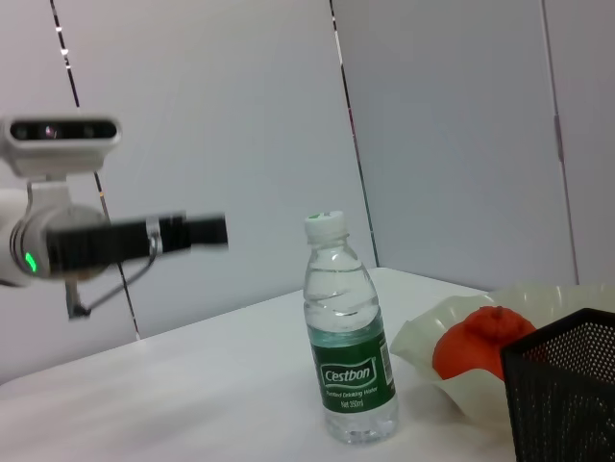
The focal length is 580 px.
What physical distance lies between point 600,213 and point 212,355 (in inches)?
17.93

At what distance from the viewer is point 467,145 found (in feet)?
2.336

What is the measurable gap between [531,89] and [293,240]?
436 millimetres

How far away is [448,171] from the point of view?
2.481 ft

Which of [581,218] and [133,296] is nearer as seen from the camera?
[581,218]

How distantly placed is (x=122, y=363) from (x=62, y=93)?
358 mm

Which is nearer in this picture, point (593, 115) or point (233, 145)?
point (593, 115)

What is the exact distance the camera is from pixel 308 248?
3.056 ft

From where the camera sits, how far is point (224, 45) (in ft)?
2.767

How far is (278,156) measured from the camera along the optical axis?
2.931 ft

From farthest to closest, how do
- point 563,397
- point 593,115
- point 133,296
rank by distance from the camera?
point 133,296 > point 593,115 > point 563,397

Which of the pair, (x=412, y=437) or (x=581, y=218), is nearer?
(x=412, y=437)

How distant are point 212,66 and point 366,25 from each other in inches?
8.94

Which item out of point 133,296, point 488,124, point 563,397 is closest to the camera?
point 563,397

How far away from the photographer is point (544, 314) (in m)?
0.543

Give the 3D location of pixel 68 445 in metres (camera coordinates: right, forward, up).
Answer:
(-0.228, 0.545, -0.197)

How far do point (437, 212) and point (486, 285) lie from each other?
0.120m

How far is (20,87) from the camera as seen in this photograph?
747 millimetres

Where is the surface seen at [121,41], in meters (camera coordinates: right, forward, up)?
(-0.259, 0.789, 0.256)

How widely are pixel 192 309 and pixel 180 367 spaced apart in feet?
0.614

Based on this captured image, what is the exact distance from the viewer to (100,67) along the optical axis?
2.568 feet

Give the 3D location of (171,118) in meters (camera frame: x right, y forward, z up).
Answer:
(-0.201, 0.826, 0.161)

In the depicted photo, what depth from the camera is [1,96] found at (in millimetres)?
740
